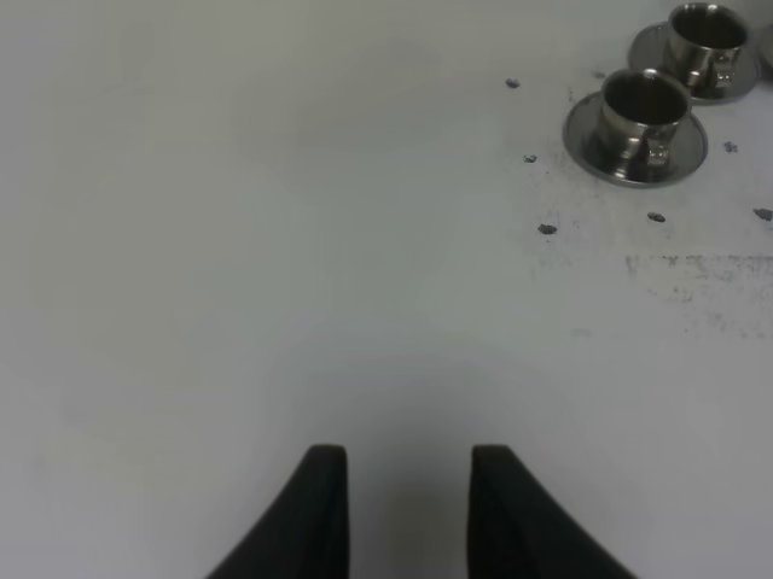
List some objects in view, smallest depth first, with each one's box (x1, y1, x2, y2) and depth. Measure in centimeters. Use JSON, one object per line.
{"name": "metal cup", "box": [595, 70, 692, 169], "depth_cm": 48.5}
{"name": "metal saucer", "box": [564, 93, 708, 188], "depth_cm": 49.2}
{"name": "metal cup", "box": [664, 4, 751, 94], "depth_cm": 53.4}
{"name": "metal saucer", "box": [628, 23, 760, 105], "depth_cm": 55.5}

